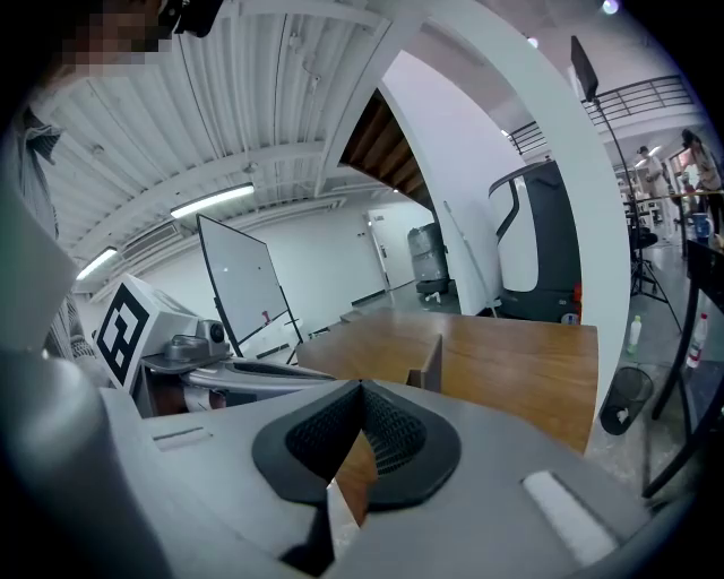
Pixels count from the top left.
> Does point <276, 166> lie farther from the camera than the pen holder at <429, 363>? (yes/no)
yes
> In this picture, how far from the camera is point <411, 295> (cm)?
approximately 301.8 centimeters
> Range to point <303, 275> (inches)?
approximately 131.7 inches
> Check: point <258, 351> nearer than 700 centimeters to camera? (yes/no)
yes
